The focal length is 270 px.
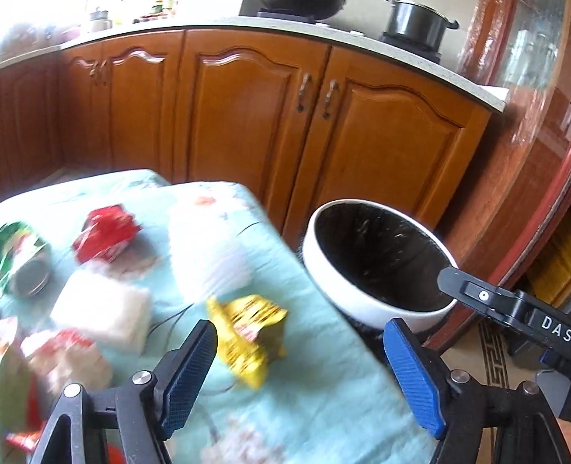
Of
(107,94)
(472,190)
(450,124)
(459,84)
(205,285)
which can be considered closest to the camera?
(205,285)

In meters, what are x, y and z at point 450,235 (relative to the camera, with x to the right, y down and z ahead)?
(0.541, 0.004, 0.783)

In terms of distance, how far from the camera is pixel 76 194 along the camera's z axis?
1.287 ft

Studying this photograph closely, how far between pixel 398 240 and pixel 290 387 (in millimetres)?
298

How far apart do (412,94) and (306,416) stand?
710 millimetres

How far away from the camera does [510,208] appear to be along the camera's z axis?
52.0 centimetres

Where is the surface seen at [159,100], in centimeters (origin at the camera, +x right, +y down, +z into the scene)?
(-42.5, -44.8, 77.5)

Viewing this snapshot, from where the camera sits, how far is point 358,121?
2.183 ft

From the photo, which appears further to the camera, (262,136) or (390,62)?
(262,136)

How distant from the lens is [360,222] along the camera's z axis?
15.45 inches

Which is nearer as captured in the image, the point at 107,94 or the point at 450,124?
the point at 450,124

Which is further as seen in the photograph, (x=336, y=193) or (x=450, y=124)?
(x=336, y=193)

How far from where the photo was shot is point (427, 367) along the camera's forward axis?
0.243 ft

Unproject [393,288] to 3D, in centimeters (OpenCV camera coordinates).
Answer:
(17.7, 9.2, 41.9)

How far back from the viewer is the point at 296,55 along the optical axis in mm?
606

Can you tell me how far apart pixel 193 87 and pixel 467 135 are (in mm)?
802

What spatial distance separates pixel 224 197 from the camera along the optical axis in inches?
14.06

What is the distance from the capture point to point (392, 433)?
0.146 metres

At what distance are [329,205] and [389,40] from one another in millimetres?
711

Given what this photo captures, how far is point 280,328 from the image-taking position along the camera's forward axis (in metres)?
0.171

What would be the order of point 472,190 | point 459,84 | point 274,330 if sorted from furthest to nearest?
1. point 472,190
2. point 459,84
3. point 274,330

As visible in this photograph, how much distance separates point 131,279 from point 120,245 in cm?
3.4

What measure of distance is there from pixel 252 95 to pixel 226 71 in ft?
0.368
